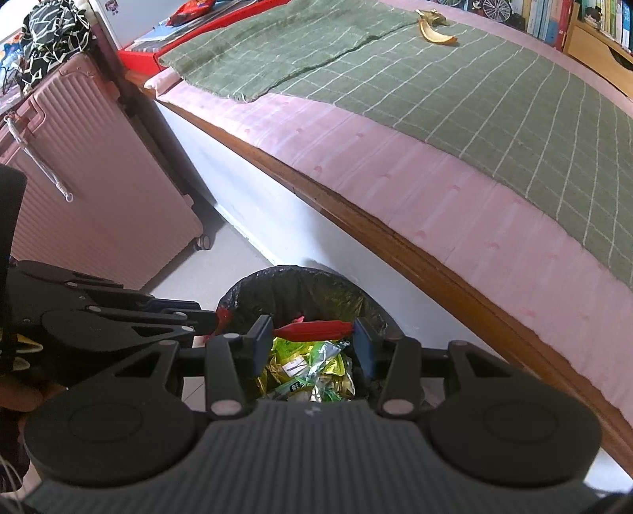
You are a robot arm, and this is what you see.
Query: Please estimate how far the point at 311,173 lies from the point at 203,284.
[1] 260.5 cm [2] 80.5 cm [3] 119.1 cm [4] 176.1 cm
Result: [2]
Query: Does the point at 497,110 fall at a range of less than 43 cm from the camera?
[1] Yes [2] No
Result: [1]
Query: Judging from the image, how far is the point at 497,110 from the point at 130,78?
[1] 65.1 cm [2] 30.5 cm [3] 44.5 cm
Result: [1]
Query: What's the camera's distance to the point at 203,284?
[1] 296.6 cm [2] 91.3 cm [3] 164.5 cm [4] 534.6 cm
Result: [2]
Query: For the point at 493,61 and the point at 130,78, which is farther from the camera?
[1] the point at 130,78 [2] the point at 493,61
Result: [1]
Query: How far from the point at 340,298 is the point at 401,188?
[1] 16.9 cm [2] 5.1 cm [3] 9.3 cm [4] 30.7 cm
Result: [4]
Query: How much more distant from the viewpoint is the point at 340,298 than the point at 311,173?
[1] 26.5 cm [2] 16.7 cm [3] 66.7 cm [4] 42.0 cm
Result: [1]
